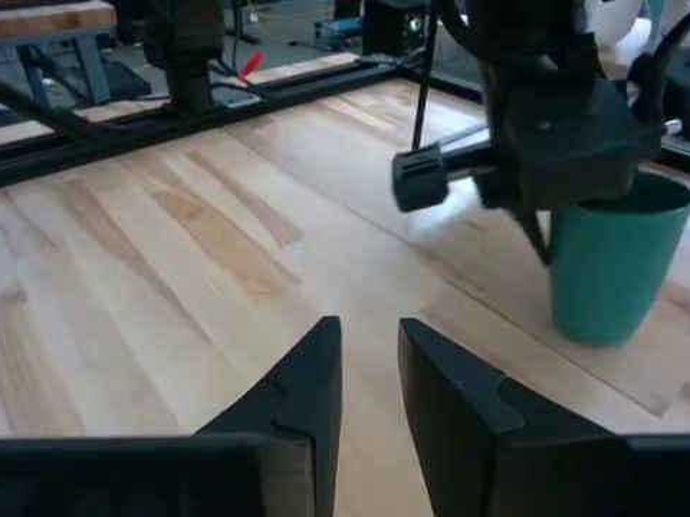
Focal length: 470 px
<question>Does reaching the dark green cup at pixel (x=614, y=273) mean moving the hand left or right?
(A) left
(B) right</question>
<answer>B</answer>
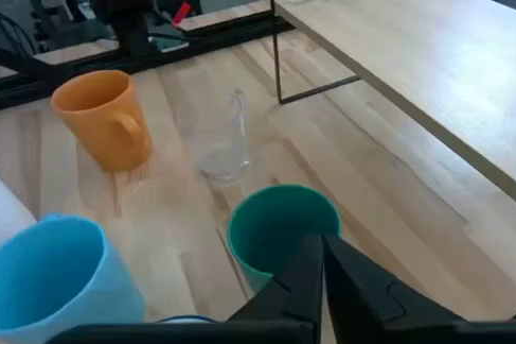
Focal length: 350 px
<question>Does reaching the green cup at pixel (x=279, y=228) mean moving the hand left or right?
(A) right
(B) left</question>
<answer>B</answer>
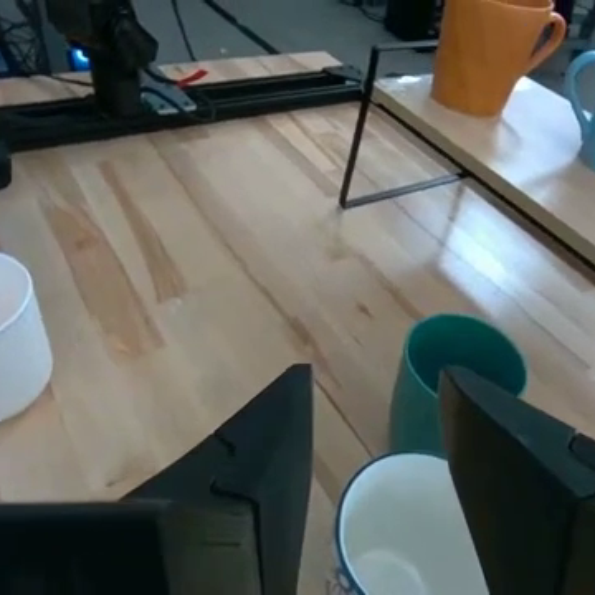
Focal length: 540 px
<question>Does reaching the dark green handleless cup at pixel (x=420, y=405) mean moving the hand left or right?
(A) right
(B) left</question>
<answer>A</answer>
